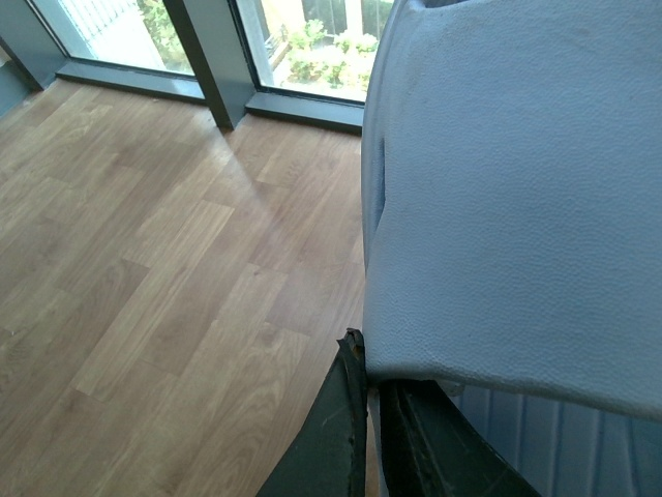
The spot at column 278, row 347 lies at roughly 80.8 centimeters from the camera.
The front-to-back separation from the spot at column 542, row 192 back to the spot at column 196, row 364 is 74.5 centimeters.
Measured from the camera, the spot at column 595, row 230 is 6.5 centimeters away.
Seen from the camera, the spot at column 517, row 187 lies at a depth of 7.1 centimeters.
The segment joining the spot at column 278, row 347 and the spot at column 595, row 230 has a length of 78.0 centimeters.
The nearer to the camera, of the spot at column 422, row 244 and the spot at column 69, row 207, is the spot at column 422, row 244.
